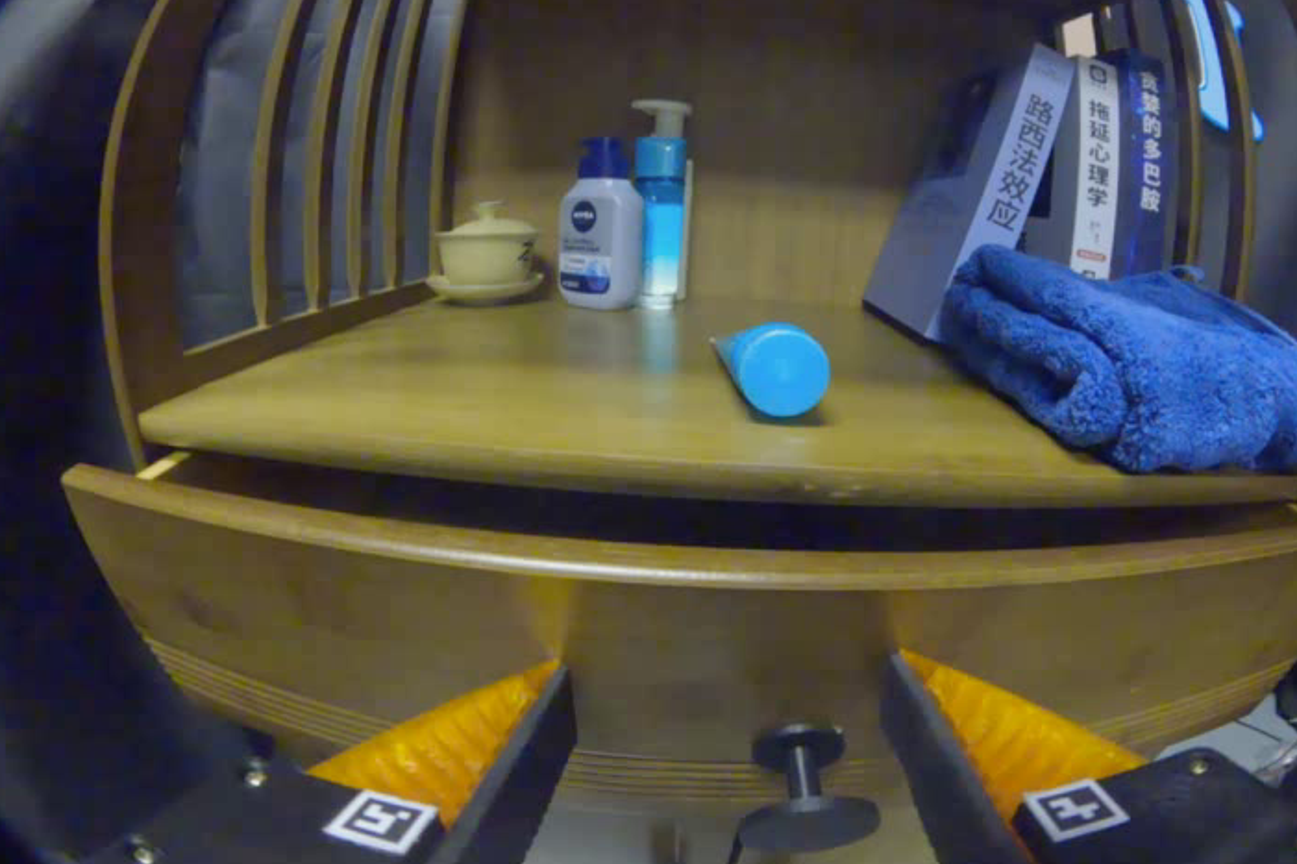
**Question:** is the blue tube thinner than 0.8 inches across
(A) No
(B) Yes
**Answer:** A

**Question:** So which is further, the folded blue towel or the drawer?
(A) the drawer
(B) the folded blue towel
**Answer:** B

**Question:** How far would I have to move to get from the lidded cup at (487, 248) to the countertop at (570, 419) in a straight line?
(A) 22 inches
(B) 10 inches
**Answer:** B

